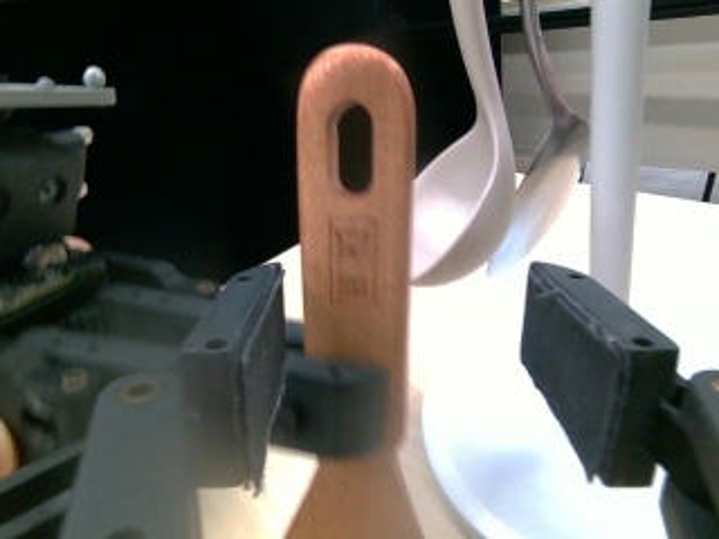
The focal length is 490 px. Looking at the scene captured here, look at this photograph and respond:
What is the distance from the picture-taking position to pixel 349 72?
0.351 ft

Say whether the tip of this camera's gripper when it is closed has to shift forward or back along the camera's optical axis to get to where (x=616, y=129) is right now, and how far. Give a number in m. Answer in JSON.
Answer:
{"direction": "forward", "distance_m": 0.077}

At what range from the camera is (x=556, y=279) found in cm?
9.3

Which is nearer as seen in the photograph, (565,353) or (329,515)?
(565,353)

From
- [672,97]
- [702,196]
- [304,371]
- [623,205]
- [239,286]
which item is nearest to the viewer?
[239,286]

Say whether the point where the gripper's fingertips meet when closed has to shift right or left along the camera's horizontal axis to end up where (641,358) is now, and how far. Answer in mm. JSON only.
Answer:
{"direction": "right", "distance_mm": 31}

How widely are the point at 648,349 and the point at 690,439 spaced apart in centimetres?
1.2

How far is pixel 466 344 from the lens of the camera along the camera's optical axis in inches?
13.53

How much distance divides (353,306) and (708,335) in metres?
0.288

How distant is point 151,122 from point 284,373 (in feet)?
2.493

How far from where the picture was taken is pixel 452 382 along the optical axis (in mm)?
317

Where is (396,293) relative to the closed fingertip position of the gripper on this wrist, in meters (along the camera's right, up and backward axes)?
(0.000, 0.001, -0.005)

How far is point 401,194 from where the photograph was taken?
11.3cm

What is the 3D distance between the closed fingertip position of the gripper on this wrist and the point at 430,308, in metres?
0.303

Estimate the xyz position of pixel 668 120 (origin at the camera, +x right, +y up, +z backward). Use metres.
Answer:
(0.821, 0.397, -1.285)

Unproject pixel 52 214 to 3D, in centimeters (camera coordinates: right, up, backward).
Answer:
(-9.6, 1.7, -15.2)

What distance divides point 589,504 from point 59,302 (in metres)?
0.241

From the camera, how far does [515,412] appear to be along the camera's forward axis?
287 mm

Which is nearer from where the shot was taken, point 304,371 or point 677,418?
point 677,418

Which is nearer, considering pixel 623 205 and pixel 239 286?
pixel 239 286

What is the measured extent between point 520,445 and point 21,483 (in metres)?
0.251

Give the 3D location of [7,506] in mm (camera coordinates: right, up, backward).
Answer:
(-49, -33, -68)

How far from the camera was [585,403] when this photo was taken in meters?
0.079

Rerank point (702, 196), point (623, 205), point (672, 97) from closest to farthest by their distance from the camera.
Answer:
point (623, 205), point (672, 97), point (702, 196)

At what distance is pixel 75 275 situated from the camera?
147 mm

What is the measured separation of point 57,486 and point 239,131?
831 millimetres

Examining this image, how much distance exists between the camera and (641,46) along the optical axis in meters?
0.176
